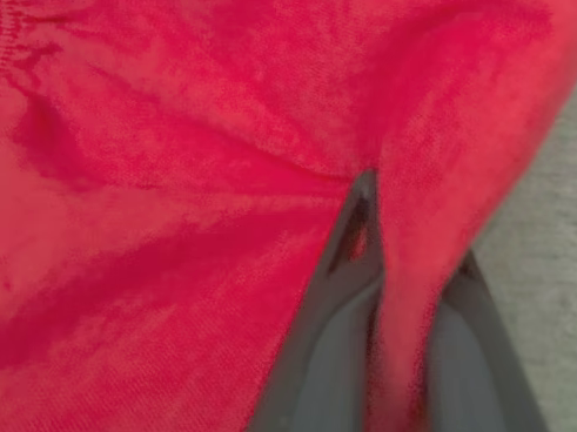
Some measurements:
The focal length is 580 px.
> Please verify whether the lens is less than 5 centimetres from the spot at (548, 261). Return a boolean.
false
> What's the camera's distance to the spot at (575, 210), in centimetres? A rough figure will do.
10 centimetres
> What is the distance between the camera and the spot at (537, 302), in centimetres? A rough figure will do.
10 centimetres
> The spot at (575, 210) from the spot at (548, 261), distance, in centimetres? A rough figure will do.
1 centimetre
